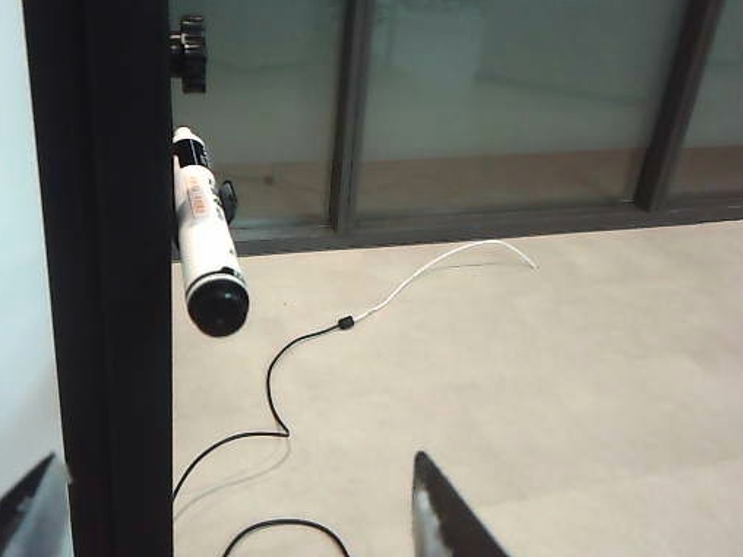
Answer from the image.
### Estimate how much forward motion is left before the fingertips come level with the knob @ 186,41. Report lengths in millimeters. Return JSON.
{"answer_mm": 116}

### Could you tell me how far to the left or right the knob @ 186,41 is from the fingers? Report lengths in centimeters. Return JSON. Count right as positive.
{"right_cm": -2.6}

